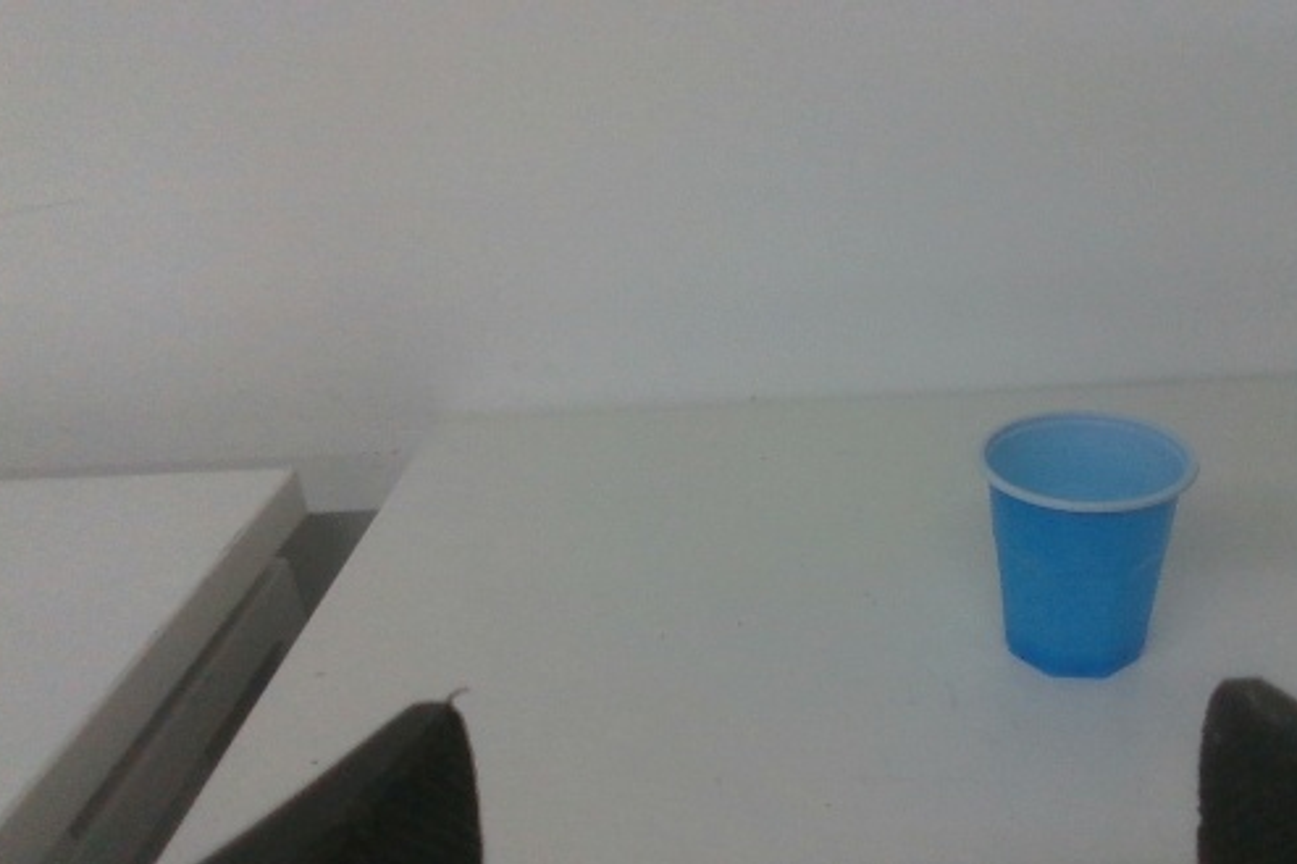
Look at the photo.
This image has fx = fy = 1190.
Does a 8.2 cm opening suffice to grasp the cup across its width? Yes.
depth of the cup 42.5 cm.
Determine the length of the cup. 9.2 cm.
